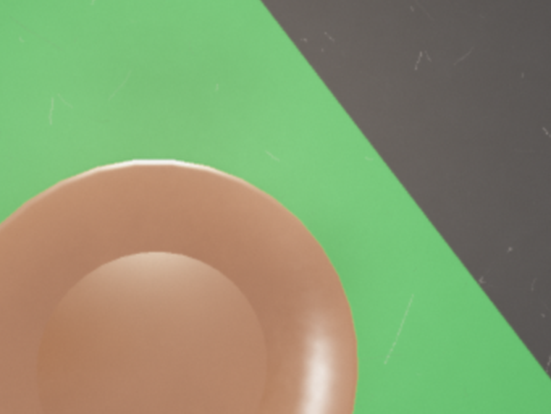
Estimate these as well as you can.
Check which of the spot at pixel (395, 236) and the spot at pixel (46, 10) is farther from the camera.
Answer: the spot at pixel (395, 236)
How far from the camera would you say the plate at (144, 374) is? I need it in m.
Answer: 0.319 m
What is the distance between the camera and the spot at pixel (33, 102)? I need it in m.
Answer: 0.314 m
